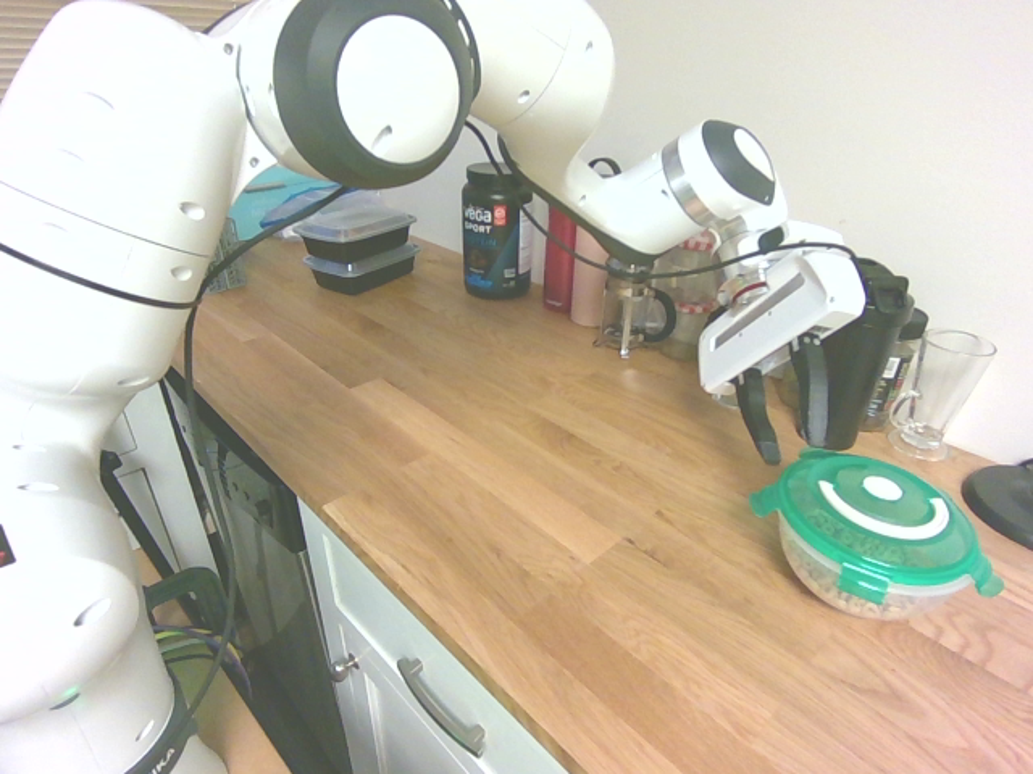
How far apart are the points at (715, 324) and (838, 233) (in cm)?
15.1
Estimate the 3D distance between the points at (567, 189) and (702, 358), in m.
0.251
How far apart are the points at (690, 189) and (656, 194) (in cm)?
3.5
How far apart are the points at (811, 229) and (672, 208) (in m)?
0.128
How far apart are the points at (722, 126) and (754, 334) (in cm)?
20.0
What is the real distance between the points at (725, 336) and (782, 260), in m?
0.110
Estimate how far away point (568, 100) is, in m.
0.458
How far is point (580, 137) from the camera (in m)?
0.503
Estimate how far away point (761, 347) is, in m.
0.615
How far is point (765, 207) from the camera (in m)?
0.628
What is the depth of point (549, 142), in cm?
49.9
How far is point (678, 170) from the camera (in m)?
0.603
